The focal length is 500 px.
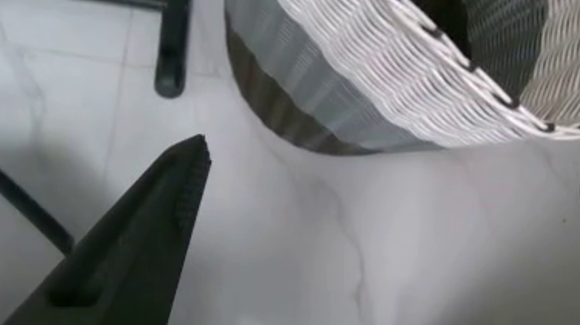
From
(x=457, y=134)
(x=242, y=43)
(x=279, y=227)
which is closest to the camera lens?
(x=457, y=134)

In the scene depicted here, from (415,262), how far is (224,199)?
1.020 ft

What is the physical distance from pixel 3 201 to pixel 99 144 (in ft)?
0.927

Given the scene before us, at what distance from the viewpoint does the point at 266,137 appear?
30.31 inches

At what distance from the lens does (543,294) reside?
0.799m

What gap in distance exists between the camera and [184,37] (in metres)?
0.760

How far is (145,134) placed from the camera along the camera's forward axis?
2.429 ft

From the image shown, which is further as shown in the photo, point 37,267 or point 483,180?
point 483,180

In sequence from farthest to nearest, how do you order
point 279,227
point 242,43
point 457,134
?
point 279,227 → point 242,43 → point 457,134

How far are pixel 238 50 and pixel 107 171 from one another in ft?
0.814

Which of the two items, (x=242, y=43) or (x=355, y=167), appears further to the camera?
(x=355, y=167)

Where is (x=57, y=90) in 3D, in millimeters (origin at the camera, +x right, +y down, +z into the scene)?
(-313, -100, 733)

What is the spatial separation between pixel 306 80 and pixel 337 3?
15.3 cm

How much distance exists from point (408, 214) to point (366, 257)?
0.099m

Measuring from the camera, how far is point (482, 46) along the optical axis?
641 millimetres

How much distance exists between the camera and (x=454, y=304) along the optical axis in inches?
30.22

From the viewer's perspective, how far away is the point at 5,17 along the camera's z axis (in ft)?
2.423

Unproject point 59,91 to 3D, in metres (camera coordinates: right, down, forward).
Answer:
(-0.311, -0.097, 0.733)

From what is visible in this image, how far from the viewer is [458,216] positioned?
0.801 meters

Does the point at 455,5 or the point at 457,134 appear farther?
the point at 455,5

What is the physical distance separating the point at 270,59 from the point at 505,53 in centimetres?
28.3

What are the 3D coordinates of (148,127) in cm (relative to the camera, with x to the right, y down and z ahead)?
(-19.6, -5.1, 74.4)

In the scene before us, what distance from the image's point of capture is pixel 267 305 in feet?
2.354
